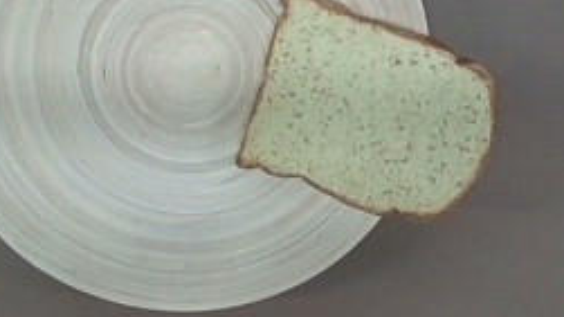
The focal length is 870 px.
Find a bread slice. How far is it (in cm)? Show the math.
Location: (369, 111)
Endpoints: (266, 74), (486, 153)
Size in pixels = sqrt((486 - 266)^2 + (153 - 74)^2) = 234 px
Physical size ≈ 13.9 cm
Depth = focal length * physical size / size in pixels = 870 * 13.9 / 234 = 51.7 cm
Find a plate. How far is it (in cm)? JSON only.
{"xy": [104, 5], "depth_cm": 53.3}
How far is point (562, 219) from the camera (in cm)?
58.9
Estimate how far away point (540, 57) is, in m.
0.562
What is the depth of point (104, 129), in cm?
55.3
